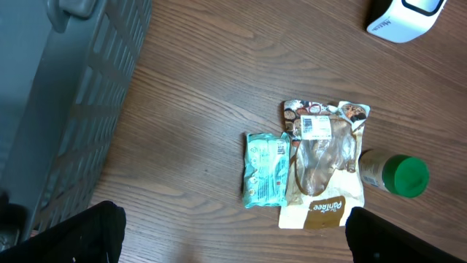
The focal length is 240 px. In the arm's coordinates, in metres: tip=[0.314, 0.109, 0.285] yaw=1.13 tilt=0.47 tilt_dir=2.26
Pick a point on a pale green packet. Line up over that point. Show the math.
Pale green packet: pixel (268, 147)
Going straight down, the gripper lands at: (195, 145)
Offset right in the image ≈ 0.115 m
Offset up in the image ≈ 0.000 m
Image right, in the arm's axes = (cos(yaw), sin(yaw)) = (cos(1.13), sin(1.13)) = (0.427, 0.904)
Image up, in the arm's axes = (-sin(yaw), cos(yaw)) = (-0.904, 0.427)
Move = offset right · image right + offset up · image up = 0.115 · (0.427, 0.904) + 0.000 · (-0.904, 0.427) = (0.049, 0.104) m
Target = tip + move = (0.314, 0.109) + (0.049, 0.104) = (0.363, 0.213) m
Length of the move = √(0.049² + 0.104²) = 0.115 m
Lined up before moving (within 0.02 m)? 0.115 ≥ 0.02, so no
